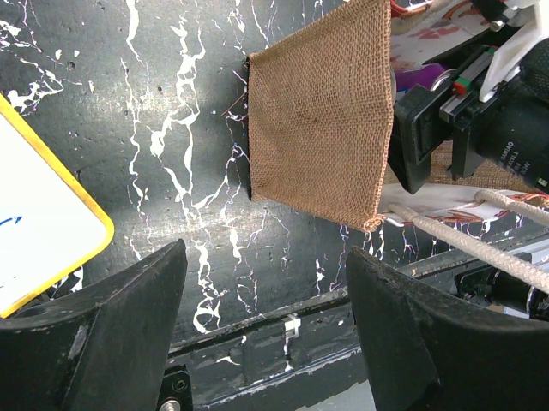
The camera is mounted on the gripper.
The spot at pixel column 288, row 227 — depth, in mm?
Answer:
The spot at pixel column 288, row 227 sits about 353 mm away.
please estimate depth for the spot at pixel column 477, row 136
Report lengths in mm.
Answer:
I'd estimate 199 mm.
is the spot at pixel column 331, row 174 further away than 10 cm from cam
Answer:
yep
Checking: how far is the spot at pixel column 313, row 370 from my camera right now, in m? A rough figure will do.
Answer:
It's roughly 0.40 m from the lens.
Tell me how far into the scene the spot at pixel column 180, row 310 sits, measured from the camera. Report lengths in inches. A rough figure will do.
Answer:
That's 12 in.
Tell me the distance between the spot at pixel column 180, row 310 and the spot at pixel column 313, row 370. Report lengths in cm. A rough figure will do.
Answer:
It's about 19 cm.
